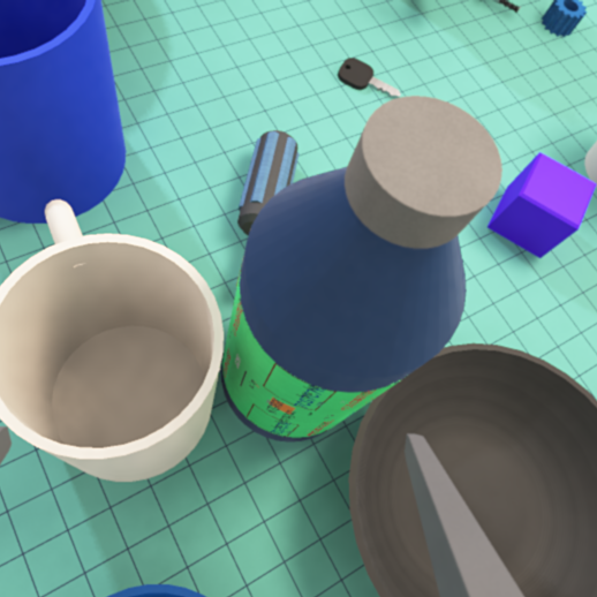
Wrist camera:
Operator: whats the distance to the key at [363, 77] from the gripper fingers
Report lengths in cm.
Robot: 29.9 centimetres.
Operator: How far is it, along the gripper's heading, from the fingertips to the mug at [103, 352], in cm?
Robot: 12.6 centimetres.
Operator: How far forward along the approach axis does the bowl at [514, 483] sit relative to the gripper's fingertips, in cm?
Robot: 11.2 centimetres.
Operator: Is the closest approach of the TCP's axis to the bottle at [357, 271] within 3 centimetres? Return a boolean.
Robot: False
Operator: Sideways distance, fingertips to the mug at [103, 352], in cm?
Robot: 7.0 centimetres left.
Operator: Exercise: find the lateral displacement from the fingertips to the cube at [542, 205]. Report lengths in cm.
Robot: 15.2 centimetres right.
